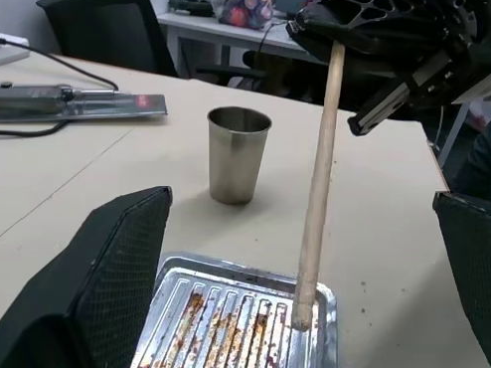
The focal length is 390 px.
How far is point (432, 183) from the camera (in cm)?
51.6
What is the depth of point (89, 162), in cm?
43.5
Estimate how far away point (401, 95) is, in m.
0.195
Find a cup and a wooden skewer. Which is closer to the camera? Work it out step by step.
Cup: at (240, 169), depth ≈ 39.3 cm
Wooden skewer: at (317, 207), depth ≈ 11.7 cm
Comparison: 11.7 < 39.3
Closer: wooden skewer
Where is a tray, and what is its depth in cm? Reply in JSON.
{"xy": [220, 350], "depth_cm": 25.1}
